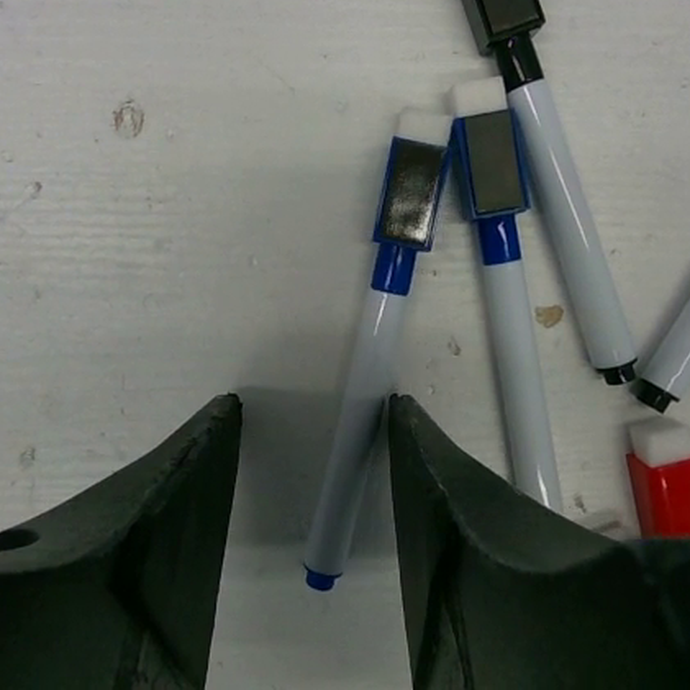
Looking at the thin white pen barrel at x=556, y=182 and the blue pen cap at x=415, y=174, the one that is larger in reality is the thin white pen barrel.
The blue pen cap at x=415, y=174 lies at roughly 0.14 meters from the camera.
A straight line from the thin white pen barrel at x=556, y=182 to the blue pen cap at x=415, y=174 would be 0.03 meters long.
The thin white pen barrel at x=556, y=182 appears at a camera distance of 0.14 meters.
